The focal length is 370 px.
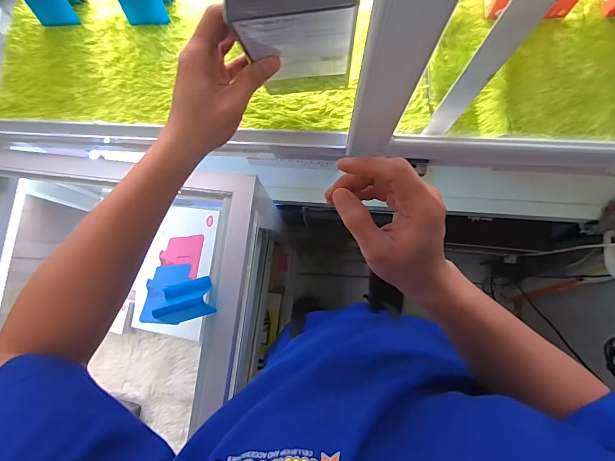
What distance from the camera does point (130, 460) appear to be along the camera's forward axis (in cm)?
25.4

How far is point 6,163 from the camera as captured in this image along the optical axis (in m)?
0.480

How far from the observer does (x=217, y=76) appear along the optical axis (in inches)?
12.70

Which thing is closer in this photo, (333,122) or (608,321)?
(333,122)

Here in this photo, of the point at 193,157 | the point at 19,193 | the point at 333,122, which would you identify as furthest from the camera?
the point at 19,193

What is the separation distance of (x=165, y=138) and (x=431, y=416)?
1.027 feet

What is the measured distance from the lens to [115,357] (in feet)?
2.212

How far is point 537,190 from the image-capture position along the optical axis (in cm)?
69.1

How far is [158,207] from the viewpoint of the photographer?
1.153 feet

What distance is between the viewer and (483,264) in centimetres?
142.1

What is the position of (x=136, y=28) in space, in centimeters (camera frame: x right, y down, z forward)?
(-23.3, -27.4, 48.0)

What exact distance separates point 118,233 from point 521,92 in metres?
0.470

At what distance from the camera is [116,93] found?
1.534 ft

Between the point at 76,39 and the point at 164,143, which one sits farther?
the point at 76,39

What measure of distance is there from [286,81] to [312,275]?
108.2 centimetres

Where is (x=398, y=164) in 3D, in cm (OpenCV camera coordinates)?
(6.9, -5.0, 28.7)

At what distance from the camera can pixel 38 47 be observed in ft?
1.595

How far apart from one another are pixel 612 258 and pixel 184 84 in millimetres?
795

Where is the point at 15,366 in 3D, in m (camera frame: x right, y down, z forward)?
(-0.238, 0.111, 0.280)

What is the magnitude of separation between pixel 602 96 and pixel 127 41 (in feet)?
1.928

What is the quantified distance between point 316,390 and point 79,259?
0.235 metres

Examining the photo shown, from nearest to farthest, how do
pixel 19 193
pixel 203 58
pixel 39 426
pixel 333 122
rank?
pixel 39 426 < pixel 203 58 < pixel 333 122 < pixel 19 193

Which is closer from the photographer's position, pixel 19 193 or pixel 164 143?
pixel 164 143
